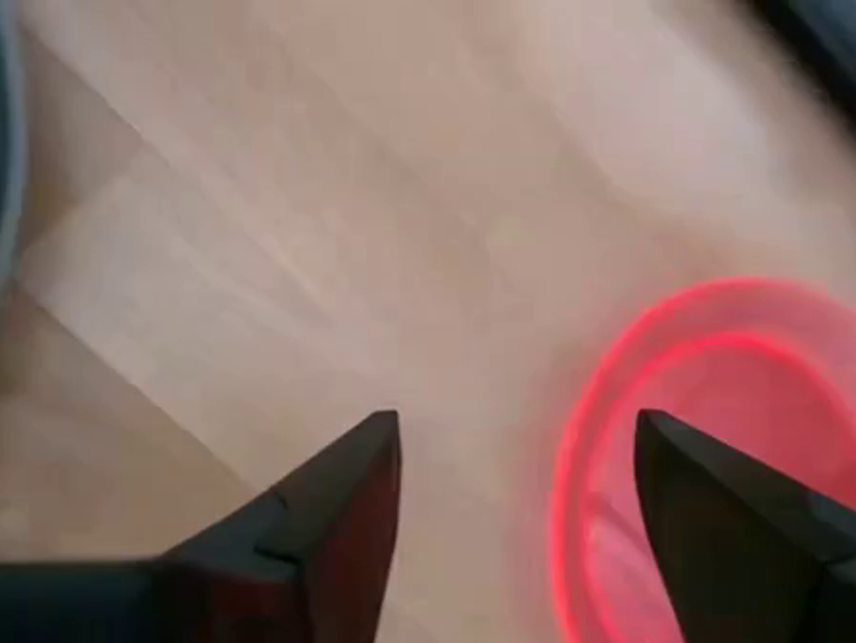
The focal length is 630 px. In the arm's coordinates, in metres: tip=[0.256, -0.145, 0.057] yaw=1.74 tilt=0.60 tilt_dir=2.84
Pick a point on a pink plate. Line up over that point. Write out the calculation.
Pink plate: pixel (785, 419)
Spot straight below the gripper: (422, 455)
Error right in the picture ≈ 0.129 m
Error up in the picture ≈ 0.012 m
Picture right, in the arm's axes = (cos(yaw), sin(yaw)) = (cos(1.74), sin(1.74)) = (-0.168, 0.986)
Picture up, in the arm's axes = (-sin(yaw), cos(yaw)) = (-0.986, -0.168)
Move = error right × picture right + error up × picture up = 0.129 × (-0.168, 0.986) + 0.012 × (-0.986, -0.168) = (-0.034, 0.125) m
Target = tip + move = (0.256, -0.145) + (-0.034, 0.125) = (0.222, -0.020) m
Distance to move = √((-0.034)² + 0.125²) = 0.130 m
Already lined up (within 0.02 m)? 0.130 ≥ 0.02, so no
